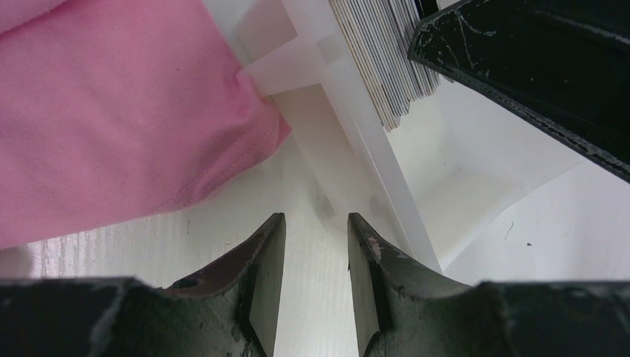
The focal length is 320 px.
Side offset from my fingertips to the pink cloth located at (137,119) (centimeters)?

left by 7.5 cm

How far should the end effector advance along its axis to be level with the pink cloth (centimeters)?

about 2.4 cm

